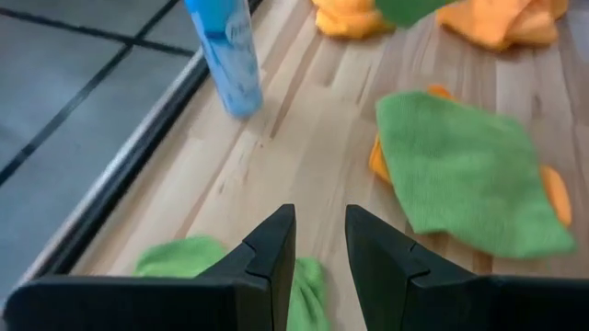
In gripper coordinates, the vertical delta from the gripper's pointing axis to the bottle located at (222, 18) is 94 mm up.
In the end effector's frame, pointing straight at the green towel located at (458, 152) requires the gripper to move down.
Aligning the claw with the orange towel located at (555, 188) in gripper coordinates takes 270 mm right and 74 mm down.
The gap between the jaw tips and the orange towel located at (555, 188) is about 342 mm.
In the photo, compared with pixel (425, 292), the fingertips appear higher.
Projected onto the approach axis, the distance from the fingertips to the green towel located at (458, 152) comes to 197 mm.
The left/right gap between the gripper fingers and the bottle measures 83 mm left.
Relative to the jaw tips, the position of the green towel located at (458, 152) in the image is higher.
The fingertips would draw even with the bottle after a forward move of 222 mm.
